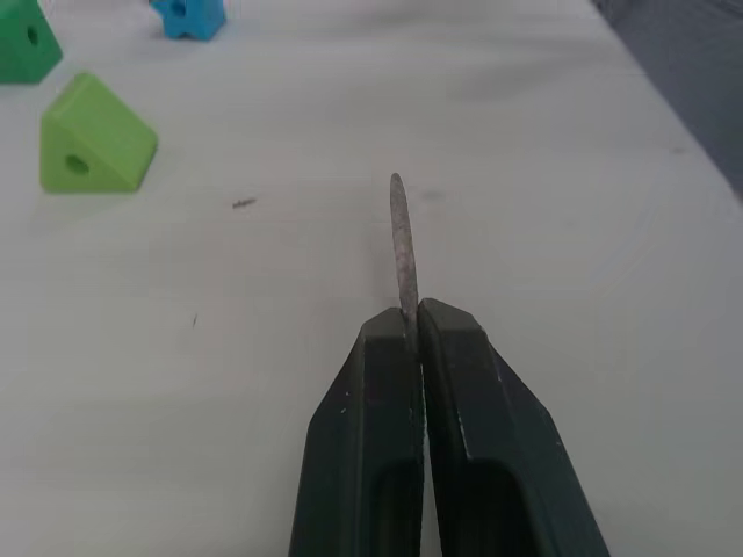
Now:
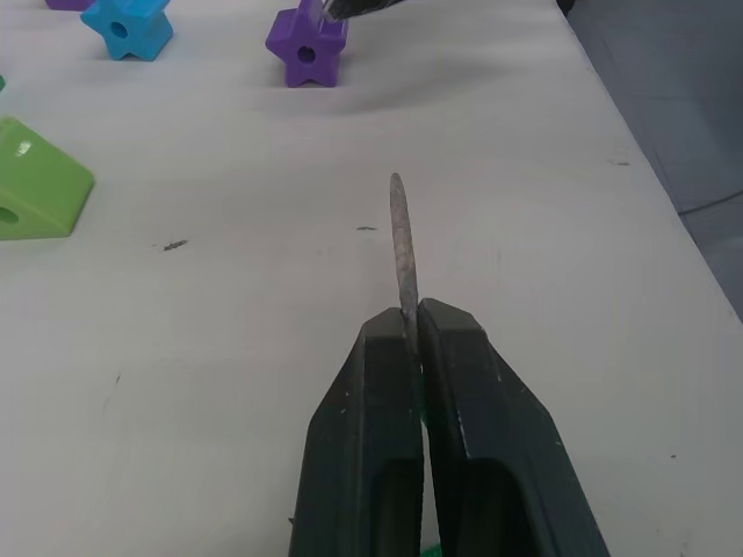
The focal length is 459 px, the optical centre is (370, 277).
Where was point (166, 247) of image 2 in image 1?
[234, 205]
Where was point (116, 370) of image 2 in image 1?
[191, 314]
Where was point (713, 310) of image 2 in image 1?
out of view
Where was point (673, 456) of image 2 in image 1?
out of view
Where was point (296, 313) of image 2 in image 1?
[371, 269]
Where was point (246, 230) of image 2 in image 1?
[314, 192]
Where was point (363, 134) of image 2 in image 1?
[423, 113]
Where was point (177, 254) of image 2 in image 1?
[245, 211]
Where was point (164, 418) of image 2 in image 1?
[244, 359]
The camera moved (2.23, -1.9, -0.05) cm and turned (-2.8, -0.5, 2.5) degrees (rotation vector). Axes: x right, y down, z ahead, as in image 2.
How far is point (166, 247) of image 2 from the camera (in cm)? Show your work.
Match in image 1: (234, 205)
Lens distortion: small
Without the rotation = (234, 205) rotated by (2.8, 0.5, -2.5) degrees = (234, 188)
Disparity in x = 234 - 166 = 68 px
Pixels from centre = 234 - 370 = -136 px
Depth = (focal length * move right - pixels from centre * move ahead) / disparity = (459 * 2.23 - (-136) * (-0.05)) / 68 = (1023.57 - 6.8) / 68 = 1016.77 / 68 = 15.0 cm
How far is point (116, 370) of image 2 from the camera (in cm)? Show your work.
Match in image 1: (191, 314)
Lens distortion: small
Without the rotation = (191, 314) rotated by (2.8, 0.5, -2.5) degrees = (197, 299)
Disparity in x = 197 - 116 = 81 px
Pixels from centre = 197 - 370 = -173 px
Depth = (focal length * move right - pixels from centre * move ahead) / disparity = (459 * 2.23 - (-173) * (-0.05)) / 81 = (1023.57 - 8.65) / 81 = 1014.92 / 81 = 12.5 cm
